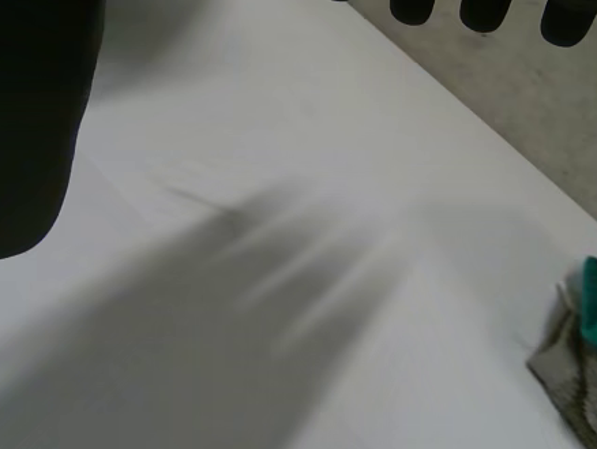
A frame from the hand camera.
Q: From the camera's point of view, is the point at (303, 288) more than 56 cm away?
[1] No
[2] Yes
A: 1
Q: Depth estimate for the point at (552, 348), please.
[1] 121.0 cm
[2] 30.8 cm
[3] 61.0 cm
A: 2
Q: the depth at the point at (308, 62)?
[1] 25.0 cm
[2] 46.1 cm
A: 2
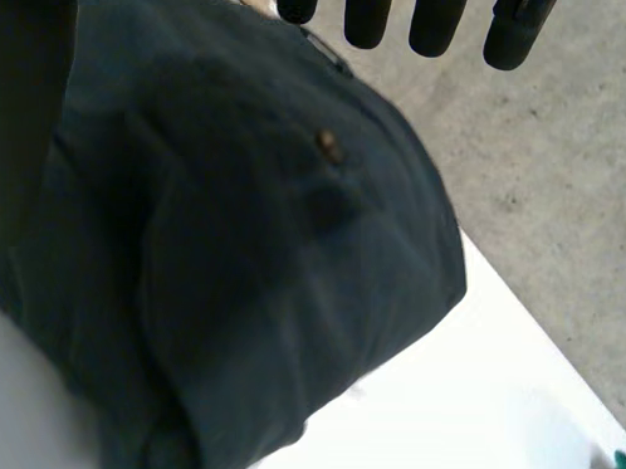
Q: From the camera's point of view, is the point at (390, 42) more than 100 cm away?
[1] No
[2] Yes
A: 1
Q: Depth estimate for the point at (536, 187), please.
[1] 43.4 cm
[2] 67.5 cm
A: 2
Q: the depth at the point at (210, 284)?
[1] 22.5 cm
[2] 5.8 cm
[3] 14.3 cm
[4] 9.1 cm
A: 3
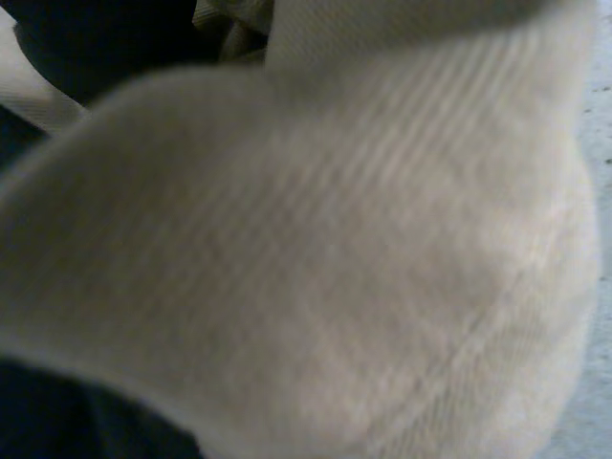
Q: From the camera's point of view, is the point at (604, 143) more than 81 cm away?
[1] Yes
[2] No
A: 2
Q: Depth estimate for the point at (609, 276), please.
[1] 69.6 cm
[2] 41.1 cm
[3] 24.3 cm
A: 2
Q: the depth at the point at (573, 415)?
[1] 75.1 cm
[2] 275.9 cm
[3] 39.2 cm
[4] 143.9 cm
A: 3
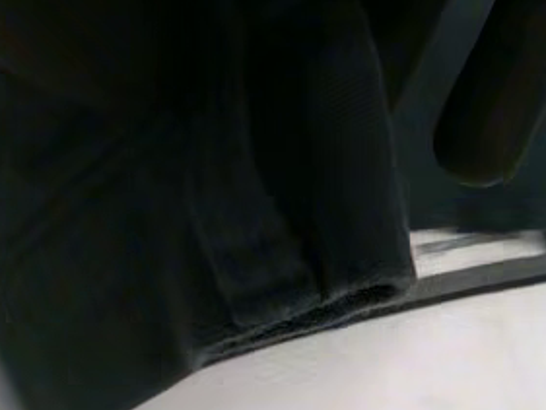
Q: From the camera's point of view, is the point at (12, 374) more than 30 cm away?
[1] Yes
[2] No
A: 2
Q: Depth estimate for the point at (545, 170), please.
[1] 30.8 cm
[2] 58.0 cm
[3] 16.3 cm
A: 1
Q: the depth at the point at (537, 329)?
[1] 7.8 cm
[2] 56.5 cm
[3] 29.3 cm
[4] 15.1 cm
A: 3
